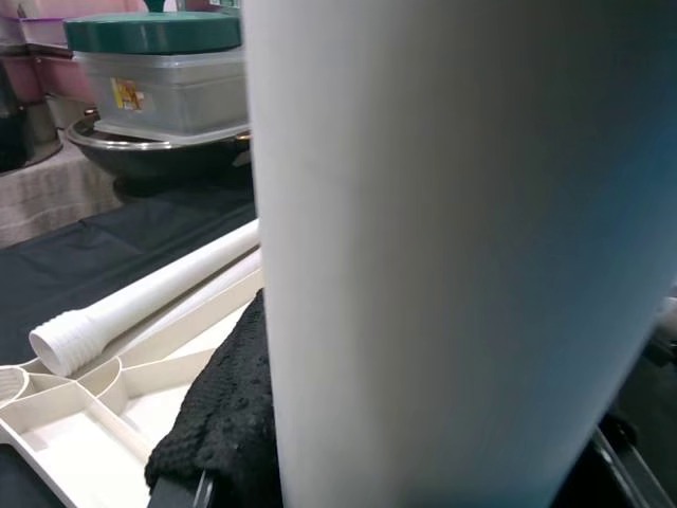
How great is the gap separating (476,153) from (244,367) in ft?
0.156

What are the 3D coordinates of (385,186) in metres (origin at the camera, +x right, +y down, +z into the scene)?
(0.004, -0.006, 0.044)

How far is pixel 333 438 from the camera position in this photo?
61mm

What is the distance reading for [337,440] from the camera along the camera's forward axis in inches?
2.40

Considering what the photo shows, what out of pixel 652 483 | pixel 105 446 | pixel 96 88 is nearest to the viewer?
pixel 652 483

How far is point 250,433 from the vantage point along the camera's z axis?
6.4cm

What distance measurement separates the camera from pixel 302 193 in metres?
0.050

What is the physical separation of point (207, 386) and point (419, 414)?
0.107 ft

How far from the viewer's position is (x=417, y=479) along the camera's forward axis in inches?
2.39

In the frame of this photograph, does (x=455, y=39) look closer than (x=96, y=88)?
Yes

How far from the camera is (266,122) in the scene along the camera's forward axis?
2.01 inches

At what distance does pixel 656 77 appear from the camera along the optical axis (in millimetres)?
38

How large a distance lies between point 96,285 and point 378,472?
1.663 ft

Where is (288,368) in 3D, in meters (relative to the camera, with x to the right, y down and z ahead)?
(-0.008, 0.017, 0.061)

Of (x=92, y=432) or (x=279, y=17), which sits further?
(x=92, y=432)

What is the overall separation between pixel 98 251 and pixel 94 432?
0.306 m

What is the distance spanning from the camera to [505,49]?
3.8 centimetres

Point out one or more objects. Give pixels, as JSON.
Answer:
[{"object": "metal basin", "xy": [138, 148]}, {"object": "clear storage box", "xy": [159, 85]}]
